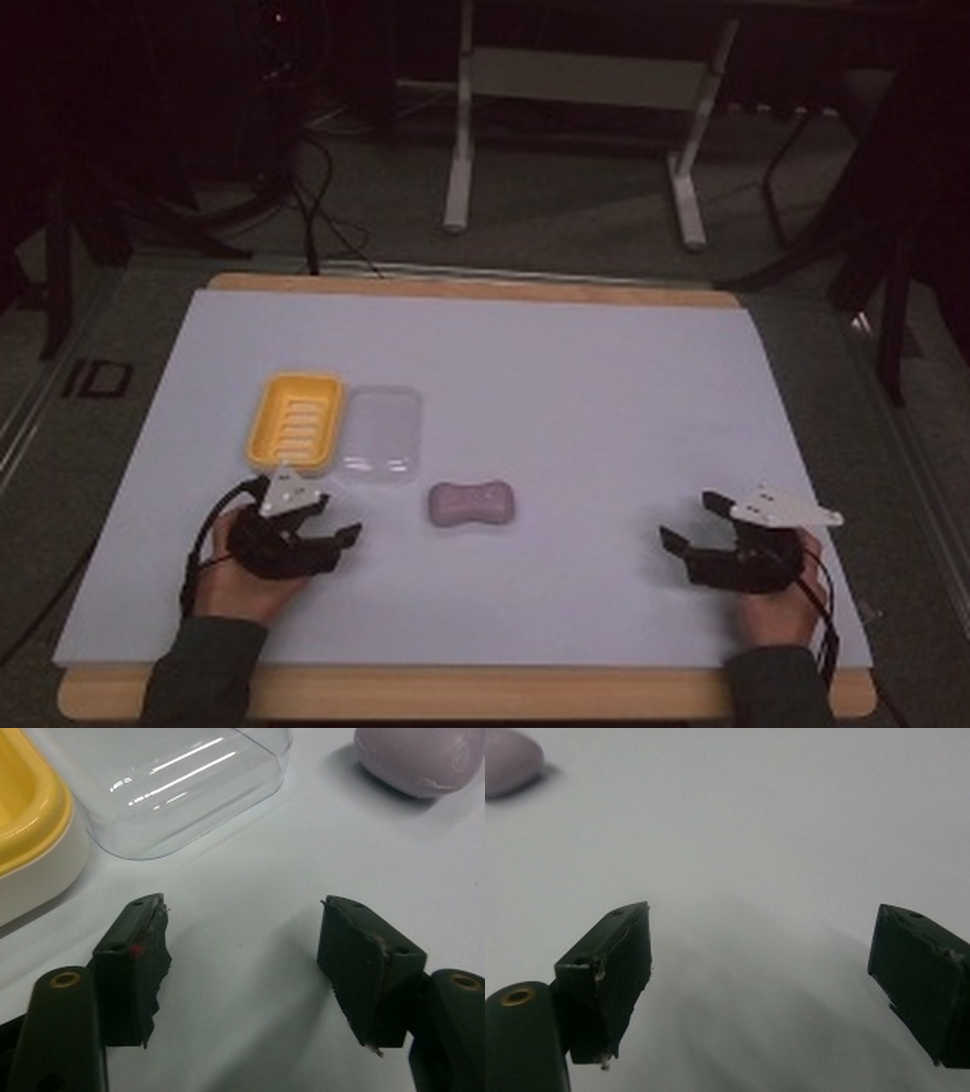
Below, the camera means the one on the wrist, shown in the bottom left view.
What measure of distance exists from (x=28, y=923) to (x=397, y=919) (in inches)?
5.14

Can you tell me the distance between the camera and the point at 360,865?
13.4 cm

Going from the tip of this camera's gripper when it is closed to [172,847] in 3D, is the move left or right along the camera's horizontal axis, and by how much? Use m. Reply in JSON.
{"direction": "left", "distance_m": 0.028}

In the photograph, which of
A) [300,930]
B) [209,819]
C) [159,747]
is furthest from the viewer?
[159,747]

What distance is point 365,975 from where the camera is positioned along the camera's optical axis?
0.075 m

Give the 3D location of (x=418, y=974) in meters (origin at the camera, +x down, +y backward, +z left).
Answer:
(0.013, -0.070, -0.035)

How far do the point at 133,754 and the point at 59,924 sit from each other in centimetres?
9.3

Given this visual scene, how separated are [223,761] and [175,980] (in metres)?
0.108

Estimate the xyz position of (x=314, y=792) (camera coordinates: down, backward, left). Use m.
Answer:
(-0.053, -0.153, -0.032)

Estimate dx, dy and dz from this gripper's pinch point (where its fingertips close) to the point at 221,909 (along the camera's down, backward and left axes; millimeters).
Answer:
(-8, -4, 7)

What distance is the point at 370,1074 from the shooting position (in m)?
0.096

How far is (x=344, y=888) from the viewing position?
0.128 meters

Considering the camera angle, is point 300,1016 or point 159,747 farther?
point 159,747

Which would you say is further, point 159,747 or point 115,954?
point 159,747

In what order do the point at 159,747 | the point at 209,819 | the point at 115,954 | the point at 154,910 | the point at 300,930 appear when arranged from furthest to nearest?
the point at 159,747
the point at 209,819
the point at 300,930
the point at 154,910
the point at 115,954

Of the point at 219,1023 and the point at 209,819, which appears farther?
the point at 209,819

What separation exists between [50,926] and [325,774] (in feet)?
0.447

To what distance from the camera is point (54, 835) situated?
0.287ft

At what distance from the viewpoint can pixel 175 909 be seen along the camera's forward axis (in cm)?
11.6

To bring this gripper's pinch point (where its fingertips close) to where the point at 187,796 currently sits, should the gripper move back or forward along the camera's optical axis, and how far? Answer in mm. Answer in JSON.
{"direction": "forward", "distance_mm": 29}

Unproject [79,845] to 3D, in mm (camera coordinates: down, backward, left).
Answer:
(-21, -100, 52)

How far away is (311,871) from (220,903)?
0.125 ft

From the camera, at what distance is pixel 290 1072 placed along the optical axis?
0.308 ft

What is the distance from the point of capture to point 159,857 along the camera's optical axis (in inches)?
4.97

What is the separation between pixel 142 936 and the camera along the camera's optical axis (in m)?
0.072

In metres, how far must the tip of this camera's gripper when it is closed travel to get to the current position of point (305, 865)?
0.039

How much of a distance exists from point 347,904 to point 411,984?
2.7 cm
